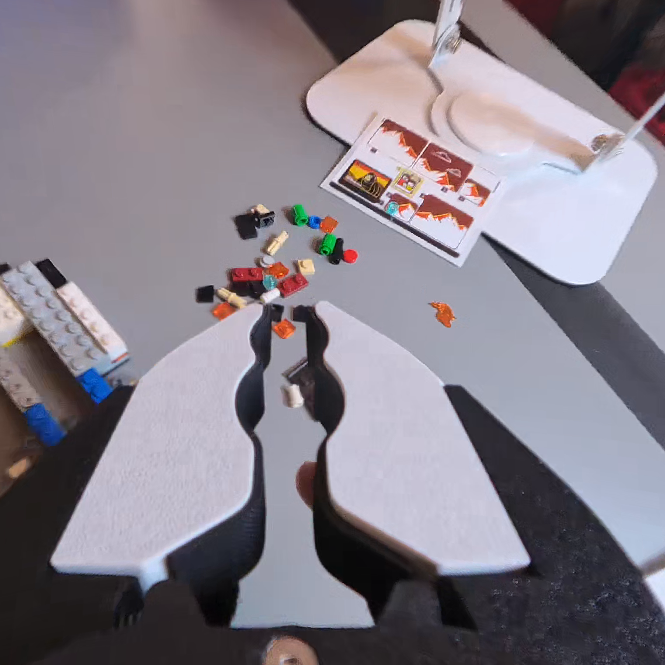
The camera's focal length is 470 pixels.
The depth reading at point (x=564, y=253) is 30 cm.
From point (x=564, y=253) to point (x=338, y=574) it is 28 cm.
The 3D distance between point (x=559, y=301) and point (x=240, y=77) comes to 26 cm.
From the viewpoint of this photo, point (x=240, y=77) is 32 cm away.
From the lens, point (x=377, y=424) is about 9 cm away.
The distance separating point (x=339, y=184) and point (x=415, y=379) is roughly 22 cm.
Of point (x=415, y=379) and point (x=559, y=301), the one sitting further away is point (x=559, y=301).
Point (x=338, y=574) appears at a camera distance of 8 cm.
